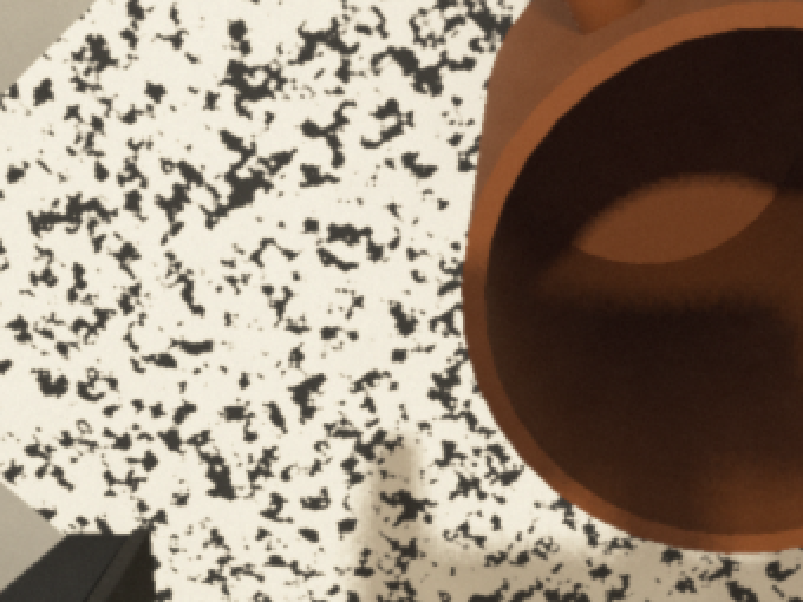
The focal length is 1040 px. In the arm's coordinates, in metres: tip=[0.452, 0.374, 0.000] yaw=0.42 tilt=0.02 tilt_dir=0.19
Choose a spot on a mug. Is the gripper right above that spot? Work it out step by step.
Mug: at (733, 237)
Where the gripper would land: (521, 443)
Gap right in the image: about 0.051 m
Gap up in the image: about -0.006 m, after correcting for the viewing angle (in raw pixels, the point is above the landing spot)
Image right, in the arm's axes = (cos(yaw), sin(yaw)) = (cos(0.42), sin(0.42)) = (0.913, 0.408)
Image up, in the arm's axes = (-sin(yaw), cos(yaw)) = (-0.408, 0.913)
Move = gap right * image right + gap up * image up = 0.051 * (0.913, 0.408) + (-0.006) * (-0.408, 0.913) = (0.049, 0.015) m
Goal = tip + move = (0.452, 0.374) + (0.049, 0.015) = (0.501, 0.389) m
Distance to move = sqrt(0.049^2 + 0.015^2) = 0.051 m
Lined up (within 0.02 m)? 0.051 >= 0.02, so no
